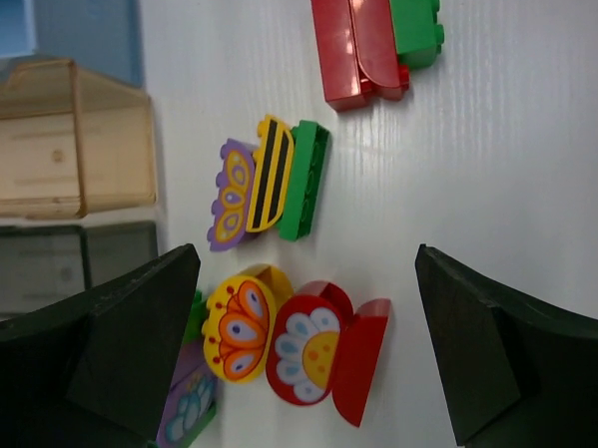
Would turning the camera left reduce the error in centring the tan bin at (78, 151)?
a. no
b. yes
b. yes
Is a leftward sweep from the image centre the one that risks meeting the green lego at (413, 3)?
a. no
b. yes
a. no
